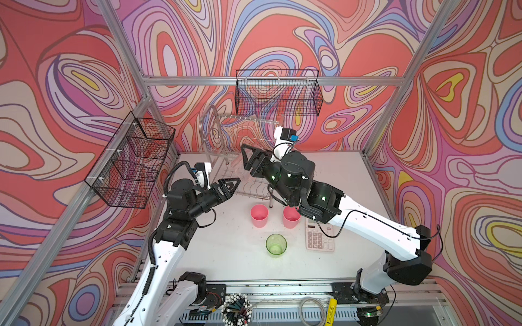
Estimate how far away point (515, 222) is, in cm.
53.1
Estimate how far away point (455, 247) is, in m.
0.699
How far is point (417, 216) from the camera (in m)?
0.866
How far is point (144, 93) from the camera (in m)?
0.943
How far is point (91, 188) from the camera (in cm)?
60.7
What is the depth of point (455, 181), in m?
0.699
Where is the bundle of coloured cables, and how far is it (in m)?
(237, 306), 0.602 m
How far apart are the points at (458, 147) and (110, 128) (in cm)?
124.0
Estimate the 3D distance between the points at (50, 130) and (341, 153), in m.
1.296
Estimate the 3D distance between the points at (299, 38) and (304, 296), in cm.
103.4
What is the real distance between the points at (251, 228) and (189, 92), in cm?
72.4
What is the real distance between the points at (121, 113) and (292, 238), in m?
0.883
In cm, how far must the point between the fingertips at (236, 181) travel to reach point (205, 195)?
12.7
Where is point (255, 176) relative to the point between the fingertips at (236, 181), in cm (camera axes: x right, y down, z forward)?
7.5, -2.4, -17.8
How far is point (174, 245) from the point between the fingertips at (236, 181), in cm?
28.3
